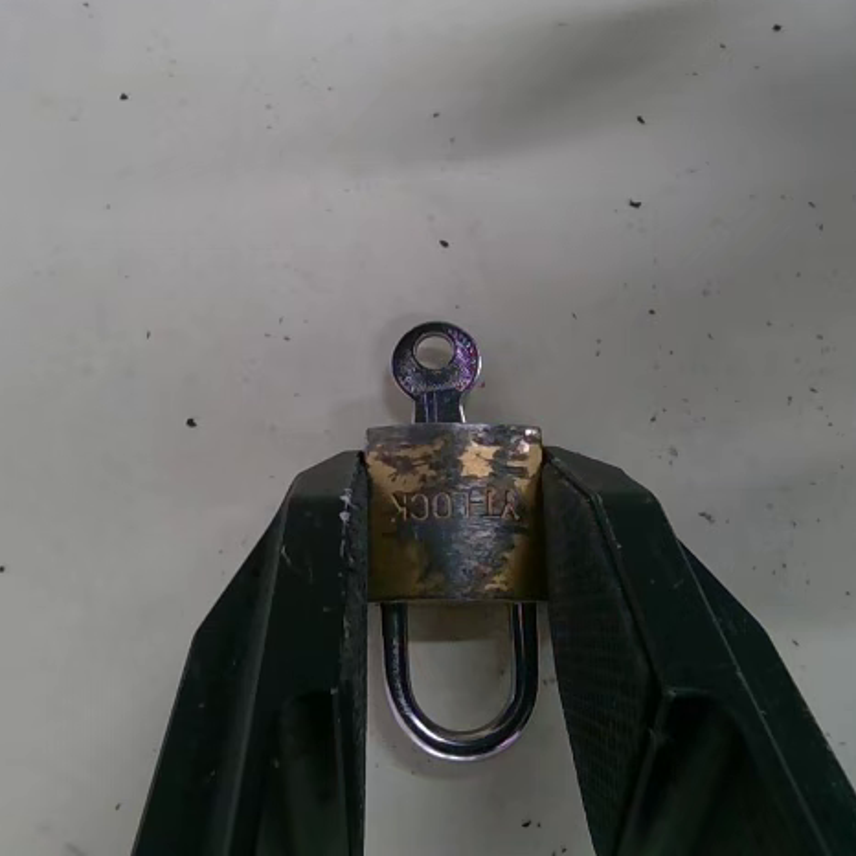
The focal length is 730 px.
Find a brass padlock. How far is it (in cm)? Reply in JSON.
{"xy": [452, 484], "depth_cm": 9.2}
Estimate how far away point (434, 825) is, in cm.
9.3
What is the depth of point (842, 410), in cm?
10.8
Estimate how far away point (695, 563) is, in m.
0.071
